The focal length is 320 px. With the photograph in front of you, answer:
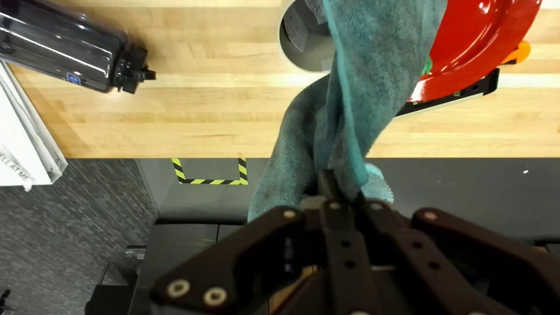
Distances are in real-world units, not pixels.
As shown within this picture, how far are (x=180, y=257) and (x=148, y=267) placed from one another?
0.772 ft

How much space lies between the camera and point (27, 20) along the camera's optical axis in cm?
39.3

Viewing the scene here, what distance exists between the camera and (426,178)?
6.705 feet

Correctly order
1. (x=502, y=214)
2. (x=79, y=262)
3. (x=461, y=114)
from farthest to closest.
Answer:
(x=79, y=262) > (x=502, y=214) > (x=461, y=114)

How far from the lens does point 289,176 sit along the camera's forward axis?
17.5 centimetres

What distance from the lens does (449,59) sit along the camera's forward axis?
0.487 meters

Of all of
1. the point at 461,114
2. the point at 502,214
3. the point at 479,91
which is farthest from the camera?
the point at 502,214

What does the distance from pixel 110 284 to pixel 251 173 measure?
90.20 inches

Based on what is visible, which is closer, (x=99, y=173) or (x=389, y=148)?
(x=389, y=148)

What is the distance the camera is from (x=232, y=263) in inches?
3.62

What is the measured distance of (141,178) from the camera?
2104 millimetres

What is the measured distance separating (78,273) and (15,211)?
105.8cm

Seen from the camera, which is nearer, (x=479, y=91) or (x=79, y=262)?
(x=479, y=91)

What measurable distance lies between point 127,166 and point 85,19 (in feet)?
5.798

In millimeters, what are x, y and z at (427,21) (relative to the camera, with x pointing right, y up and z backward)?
(76, 70, -165)

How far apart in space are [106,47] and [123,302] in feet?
9.218

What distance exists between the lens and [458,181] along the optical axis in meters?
2.077

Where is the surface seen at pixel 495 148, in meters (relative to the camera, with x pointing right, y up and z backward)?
(0.439, 0.020, -0.656)

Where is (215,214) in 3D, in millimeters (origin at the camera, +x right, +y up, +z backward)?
(-495, -431, -2437)

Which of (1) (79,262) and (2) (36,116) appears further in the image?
(1) (79,262)

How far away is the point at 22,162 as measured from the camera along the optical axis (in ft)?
1.790

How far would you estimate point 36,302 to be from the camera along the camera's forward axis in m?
3.563

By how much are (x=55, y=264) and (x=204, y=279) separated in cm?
363.6
